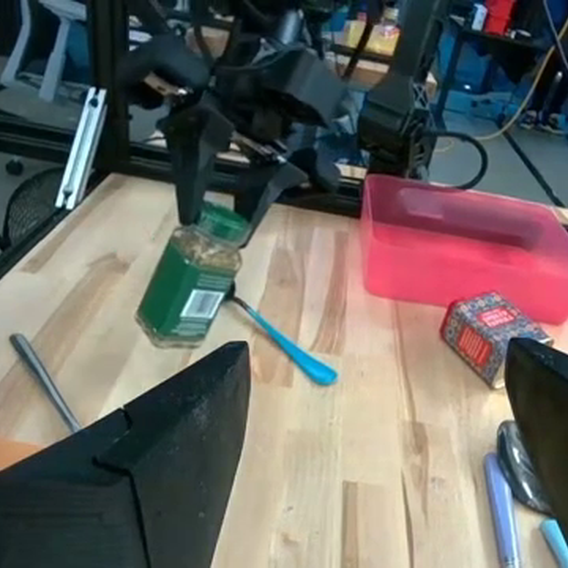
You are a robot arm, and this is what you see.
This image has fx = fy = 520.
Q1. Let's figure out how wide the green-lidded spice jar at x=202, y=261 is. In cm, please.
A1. 4.9 centimeters

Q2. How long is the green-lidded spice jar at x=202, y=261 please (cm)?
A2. 10.6 centimeters

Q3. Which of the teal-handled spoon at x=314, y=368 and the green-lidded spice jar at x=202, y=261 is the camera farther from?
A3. The teal-handled spoon

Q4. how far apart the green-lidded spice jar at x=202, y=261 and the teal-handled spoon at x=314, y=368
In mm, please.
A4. 146 millimeters

